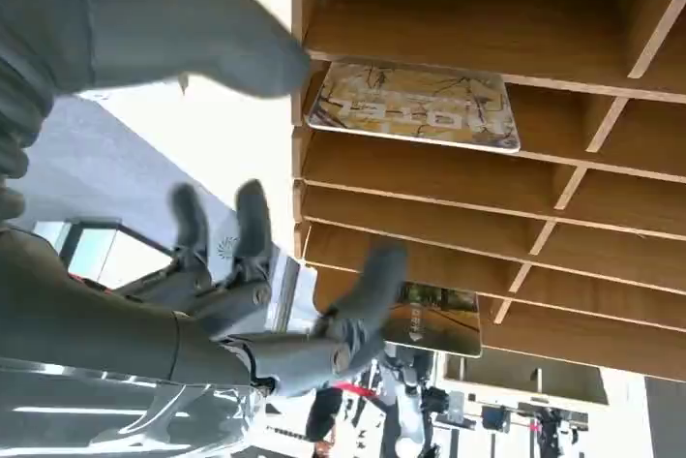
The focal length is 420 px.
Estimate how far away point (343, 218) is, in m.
0.193
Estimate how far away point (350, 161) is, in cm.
17.9
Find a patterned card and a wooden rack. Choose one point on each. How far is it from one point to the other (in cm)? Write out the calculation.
Patterned card: pixel (444, 106), depth: about 12.1 cm
Wooden rack: pixel (627, 276), depth: about 17.4 cm
Gap across the image: about 10.9 cm
Depth gap = 17.4 - 12.1 = 5.3 cm
Straight-line distance = sqrt(gap across the image^2 + depth gap^2) = sqrt(10.9^2 + 5.3^2) = 12.1 cm
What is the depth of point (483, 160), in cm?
17.7
